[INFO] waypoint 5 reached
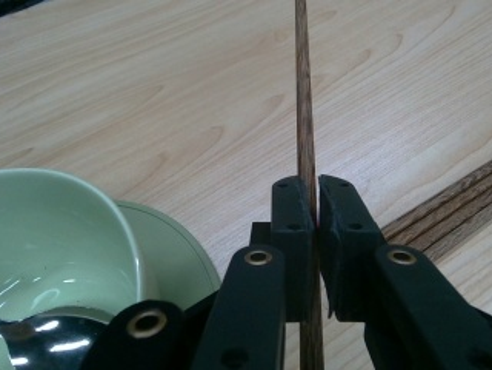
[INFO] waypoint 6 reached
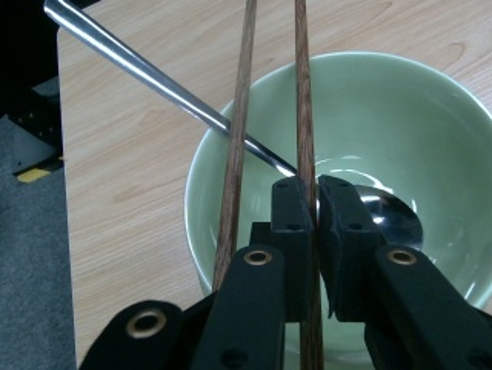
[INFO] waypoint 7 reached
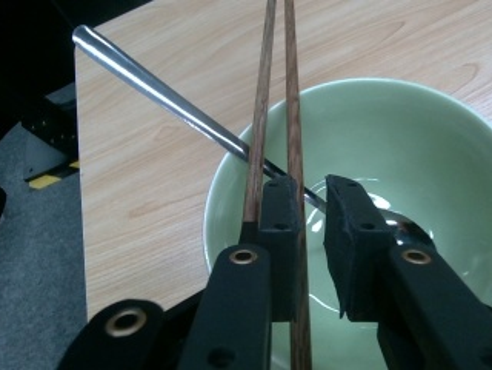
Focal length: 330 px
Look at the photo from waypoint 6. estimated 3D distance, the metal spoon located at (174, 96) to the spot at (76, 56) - 237 millimetres
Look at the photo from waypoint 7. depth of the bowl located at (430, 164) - 151 millimetres
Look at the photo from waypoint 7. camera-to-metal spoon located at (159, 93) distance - 141 millimetres
